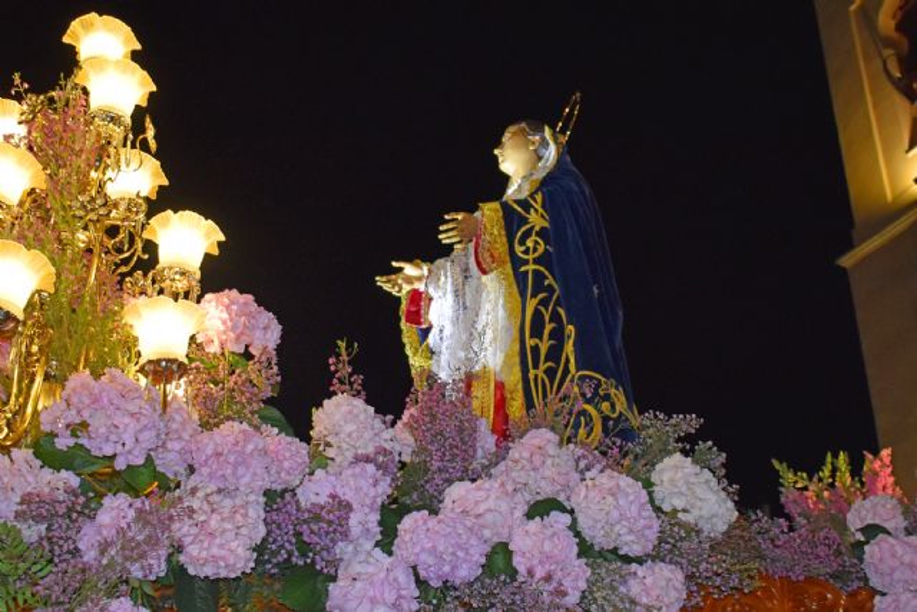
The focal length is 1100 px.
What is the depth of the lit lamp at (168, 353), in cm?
304.3
